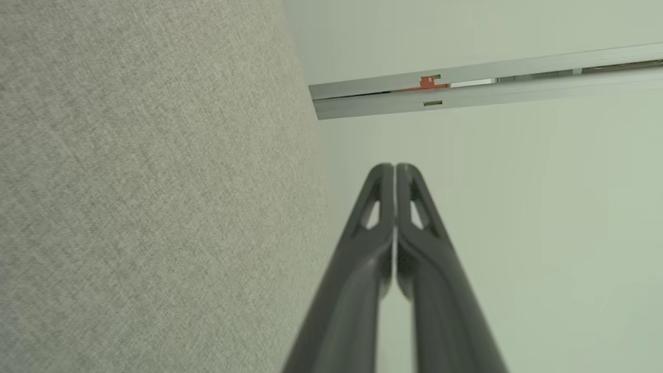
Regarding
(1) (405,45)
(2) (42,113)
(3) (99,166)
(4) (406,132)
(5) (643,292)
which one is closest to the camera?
(2) (42,113)

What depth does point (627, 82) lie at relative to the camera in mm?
630

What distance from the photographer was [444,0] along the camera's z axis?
62.1cm

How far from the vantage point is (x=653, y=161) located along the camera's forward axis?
701 mm

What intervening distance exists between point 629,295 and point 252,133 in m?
1.030

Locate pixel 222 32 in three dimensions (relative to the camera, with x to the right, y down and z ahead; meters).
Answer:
(-0.071, -0.102, 0.269)

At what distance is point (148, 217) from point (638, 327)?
47.49 inches

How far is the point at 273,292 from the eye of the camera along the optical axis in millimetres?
314

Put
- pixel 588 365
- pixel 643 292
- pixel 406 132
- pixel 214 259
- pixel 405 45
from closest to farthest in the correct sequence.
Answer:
pixel 214 259 < pixel 405 45 < pixel 406 132 < pixel 643 292 < pixel 588 365

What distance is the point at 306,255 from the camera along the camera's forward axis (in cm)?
37.8

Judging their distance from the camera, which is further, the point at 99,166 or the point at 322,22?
the point at 322,22

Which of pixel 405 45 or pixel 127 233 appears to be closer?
pixel 127 233

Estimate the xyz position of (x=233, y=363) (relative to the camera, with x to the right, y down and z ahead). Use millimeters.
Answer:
(-59, 108, 263)

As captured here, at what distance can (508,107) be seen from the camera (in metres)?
0.705

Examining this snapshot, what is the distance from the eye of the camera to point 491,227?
2.861 feet

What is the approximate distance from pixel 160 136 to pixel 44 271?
7.8 centimetres

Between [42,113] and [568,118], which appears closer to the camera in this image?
[42,113]

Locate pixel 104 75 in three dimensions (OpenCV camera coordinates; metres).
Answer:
(-0.097, -0.048, 0.181)

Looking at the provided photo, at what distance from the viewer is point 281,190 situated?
33.5cm

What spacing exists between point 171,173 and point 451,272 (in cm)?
18.1

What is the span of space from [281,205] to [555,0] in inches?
21.99

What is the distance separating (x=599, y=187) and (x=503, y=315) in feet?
1.445

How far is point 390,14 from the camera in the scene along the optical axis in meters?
0.652
